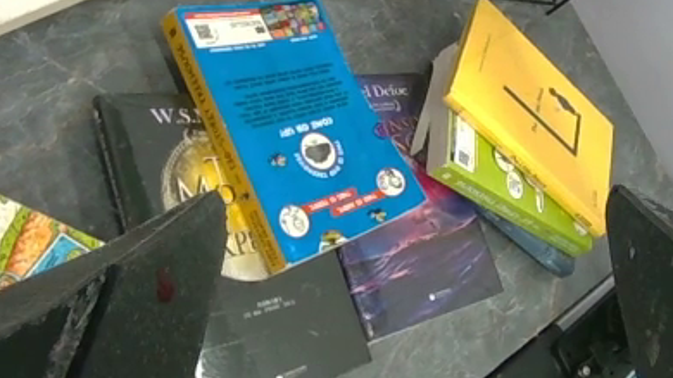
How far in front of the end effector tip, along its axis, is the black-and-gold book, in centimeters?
9.4 cm.

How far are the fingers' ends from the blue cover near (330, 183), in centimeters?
34.9 cm.

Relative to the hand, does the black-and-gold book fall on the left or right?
Left.

